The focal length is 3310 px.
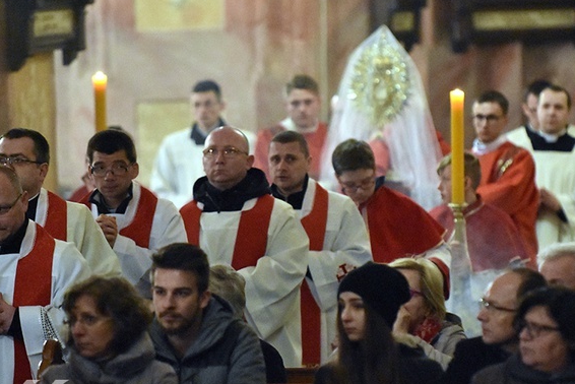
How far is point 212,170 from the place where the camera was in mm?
15197

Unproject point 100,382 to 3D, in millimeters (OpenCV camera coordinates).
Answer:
(-588, 598, 10398)

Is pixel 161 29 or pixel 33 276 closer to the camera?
pixel 33 276

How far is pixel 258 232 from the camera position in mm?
15531

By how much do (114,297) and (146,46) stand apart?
1914 cm

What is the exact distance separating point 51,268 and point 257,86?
1657 centimetres

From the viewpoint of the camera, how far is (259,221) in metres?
15.5

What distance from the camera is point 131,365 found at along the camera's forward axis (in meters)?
10.4

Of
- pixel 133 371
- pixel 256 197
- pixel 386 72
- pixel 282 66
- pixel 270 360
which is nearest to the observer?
pixel 133 371

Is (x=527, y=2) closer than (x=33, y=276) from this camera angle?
No

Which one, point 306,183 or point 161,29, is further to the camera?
point 161,29

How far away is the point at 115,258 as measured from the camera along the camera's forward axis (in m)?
13.4

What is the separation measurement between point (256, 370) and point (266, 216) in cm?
430

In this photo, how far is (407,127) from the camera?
22.2 metres

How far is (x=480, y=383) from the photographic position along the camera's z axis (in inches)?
407

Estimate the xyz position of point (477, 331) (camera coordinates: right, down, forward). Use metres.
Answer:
(1.00, 0.73, 17.34)

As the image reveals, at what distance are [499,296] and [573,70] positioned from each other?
14285 mm

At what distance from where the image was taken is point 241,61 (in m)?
29.1

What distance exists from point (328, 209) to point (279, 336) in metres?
0.78

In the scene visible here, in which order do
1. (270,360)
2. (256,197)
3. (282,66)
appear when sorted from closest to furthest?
(270,360) → (256,197) → (282,66)

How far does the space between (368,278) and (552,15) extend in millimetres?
14136

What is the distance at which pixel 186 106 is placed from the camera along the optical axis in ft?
96.2

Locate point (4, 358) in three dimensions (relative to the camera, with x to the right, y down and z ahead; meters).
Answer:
(-1.06, 0.62, 12.37)
